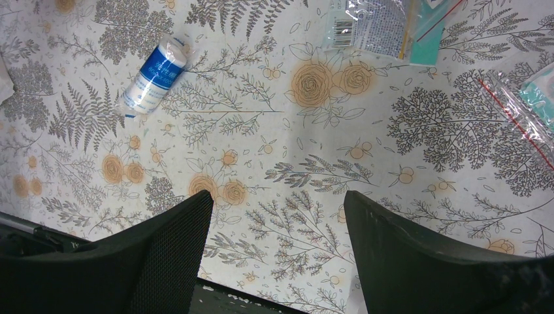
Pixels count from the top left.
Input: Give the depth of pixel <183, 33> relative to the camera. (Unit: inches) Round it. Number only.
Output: 12
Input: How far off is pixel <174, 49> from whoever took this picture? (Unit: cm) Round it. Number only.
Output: 30
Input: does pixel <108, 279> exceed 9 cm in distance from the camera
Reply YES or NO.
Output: NO
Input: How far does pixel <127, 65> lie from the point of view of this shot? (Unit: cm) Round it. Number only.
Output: 35
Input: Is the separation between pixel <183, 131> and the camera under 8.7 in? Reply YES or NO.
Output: NO
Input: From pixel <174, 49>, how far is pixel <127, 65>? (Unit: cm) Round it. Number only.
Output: 10
